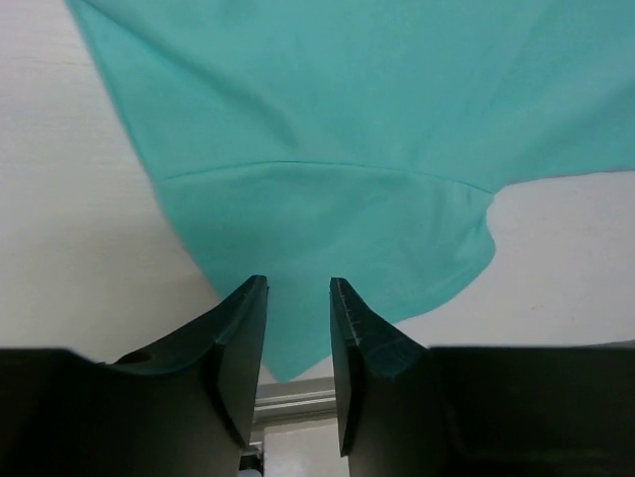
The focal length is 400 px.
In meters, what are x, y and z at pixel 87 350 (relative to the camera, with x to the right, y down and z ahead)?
(-0.122, 0.060, 0.207)

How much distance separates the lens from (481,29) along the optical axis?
209 mm

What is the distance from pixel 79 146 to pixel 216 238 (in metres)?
0.075

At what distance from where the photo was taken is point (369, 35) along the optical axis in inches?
7.69

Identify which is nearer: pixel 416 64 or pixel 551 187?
pixel 416 64

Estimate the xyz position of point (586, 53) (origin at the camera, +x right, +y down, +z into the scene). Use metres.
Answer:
(0.154, -0.106, 0.228)

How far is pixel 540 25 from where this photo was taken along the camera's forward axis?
216mm

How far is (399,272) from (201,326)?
16.4 cm

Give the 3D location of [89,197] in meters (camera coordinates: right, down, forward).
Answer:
(-0.108, -0.019, 0.185)

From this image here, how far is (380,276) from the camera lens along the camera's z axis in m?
0.237

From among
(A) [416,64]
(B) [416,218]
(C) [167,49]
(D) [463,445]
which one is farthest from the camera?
(B) [416,218]

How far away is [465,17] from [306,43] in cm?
8.5

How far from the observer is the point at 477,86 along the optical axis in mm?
217

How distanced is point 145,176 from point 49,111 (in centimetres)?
4.7

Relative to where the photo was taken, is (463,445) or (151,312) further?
(151,312)

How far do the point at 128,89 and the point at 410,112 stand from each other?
13.9 centimetres

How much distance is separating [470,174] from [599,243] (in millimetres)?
119

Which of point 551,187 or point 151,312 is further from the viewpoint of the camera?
point 551,187

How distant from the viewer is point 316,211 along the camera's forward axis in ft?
0.706

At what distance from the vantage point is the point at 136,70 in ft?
0.573

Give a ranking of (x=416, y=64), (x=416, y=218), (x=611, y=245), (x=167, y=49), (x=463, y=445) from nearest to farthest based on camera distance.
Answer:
1. (x=463, y=445)
2. (x=167, y=49)
3. (x=416, y=64)
4. (x=416, y=218)
5. (x=611, y=245)

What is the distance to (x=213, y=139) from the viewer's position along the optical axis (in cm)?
19.1

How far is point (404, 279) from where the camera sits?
0.241 metres
